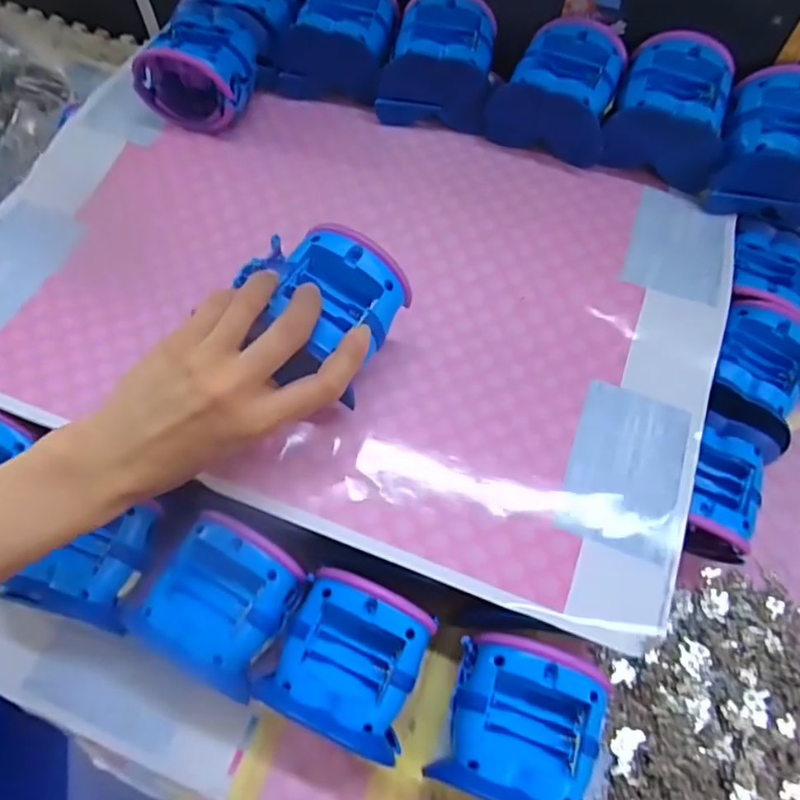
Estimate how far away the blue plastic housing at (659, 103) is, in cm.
45.6
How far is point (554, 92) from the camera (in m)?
0.441
